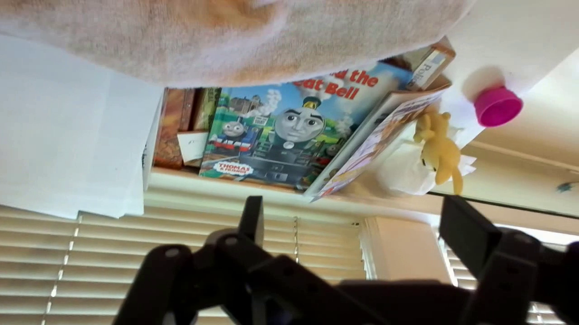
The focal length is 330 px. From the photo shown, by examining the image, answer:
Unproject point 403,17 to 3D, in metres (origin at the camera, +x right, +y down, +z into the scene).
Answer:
(0.107, -0.141, 0.318)

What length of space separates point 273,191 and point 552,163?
99.9cm

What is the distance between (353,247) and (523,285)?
0.522 m

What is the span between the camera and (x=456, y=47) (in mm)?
423

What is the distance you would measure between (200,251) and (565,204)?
154.9 centimetres

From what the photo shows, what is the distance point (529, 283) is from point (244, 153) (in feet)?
1.295

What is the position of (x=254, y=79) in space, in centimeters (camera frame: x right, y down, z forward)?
(-3.6, -8.3, 32.5)

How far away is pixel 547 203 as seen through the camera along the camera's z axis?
3.979 ft

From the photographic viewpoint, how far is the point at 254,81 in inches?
12.84

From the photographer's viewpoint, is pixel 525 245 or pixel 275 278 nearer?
pixel 275 278

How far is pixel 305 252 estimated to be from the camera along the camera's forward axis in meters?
0.541

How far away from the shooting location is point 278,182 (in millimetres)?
519

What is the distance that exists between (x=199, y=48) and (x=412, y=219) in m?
0.521

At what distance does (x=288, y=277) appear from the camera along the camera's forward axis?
0.294 ft

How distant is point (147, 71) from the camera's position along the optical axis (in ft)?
0.857

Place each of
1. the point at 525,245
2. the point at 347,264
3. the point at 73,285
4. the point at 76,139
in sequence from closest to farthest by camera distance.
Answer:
1. the point at 525,245
2. the point at 76,139
3. the point at 73,285
4. the point at 347,264

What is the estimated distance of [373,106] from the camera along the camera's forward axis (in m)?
0.408

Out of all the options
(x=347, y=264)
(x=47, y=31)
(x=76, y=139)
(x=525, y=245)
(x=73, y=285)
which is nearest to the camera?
(x=525, y=245)

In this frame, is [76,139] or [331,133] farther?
[331,133]

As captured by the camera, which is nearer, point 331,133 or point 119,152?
point 119,152

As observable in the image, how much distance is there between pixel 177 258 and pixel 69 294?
1.270 feet

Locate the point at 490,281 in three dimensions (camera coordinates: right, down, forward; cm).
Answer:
(5.3, 3.1, 8.8)

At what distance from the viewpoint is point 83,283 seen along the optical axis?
1.321ft
